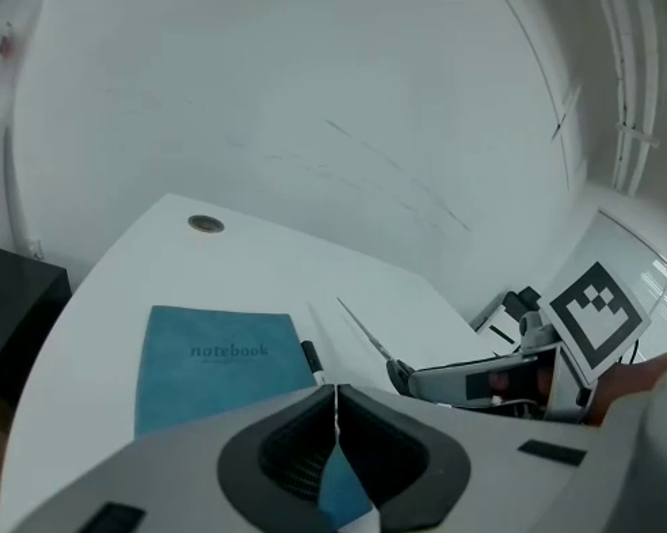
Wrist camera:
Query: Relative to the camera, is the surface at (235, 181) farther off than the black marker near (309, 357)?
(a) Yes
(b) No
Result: a
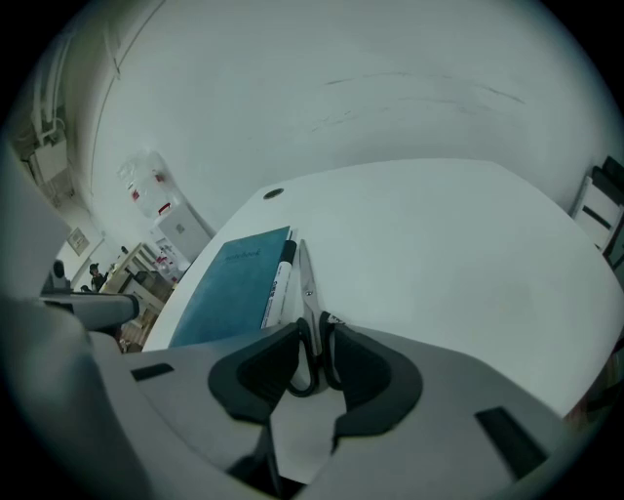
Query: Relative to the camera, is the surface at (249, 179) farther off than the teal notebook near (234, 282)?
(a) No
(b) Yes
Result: b
